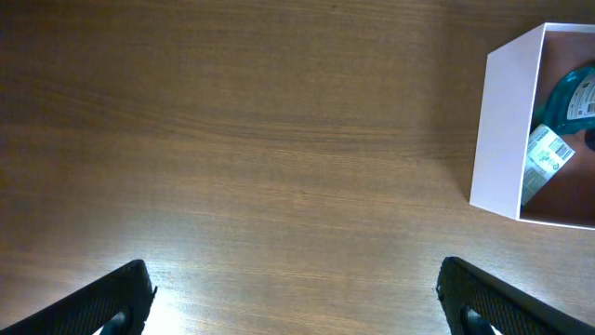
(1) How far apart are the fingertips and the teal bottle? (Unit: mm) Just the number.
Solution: 394
